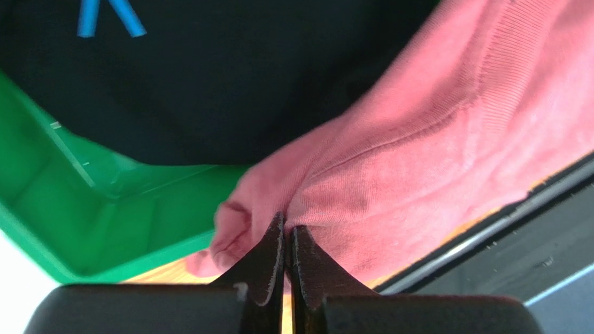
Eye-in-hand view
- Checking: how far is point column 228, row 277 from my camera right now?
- 8.1 cm.
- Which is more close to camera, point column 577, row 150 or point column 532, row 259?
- Point column 577, row 150.
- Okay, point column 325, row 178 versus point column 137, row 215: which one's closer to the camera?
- Point column 325, row 178.
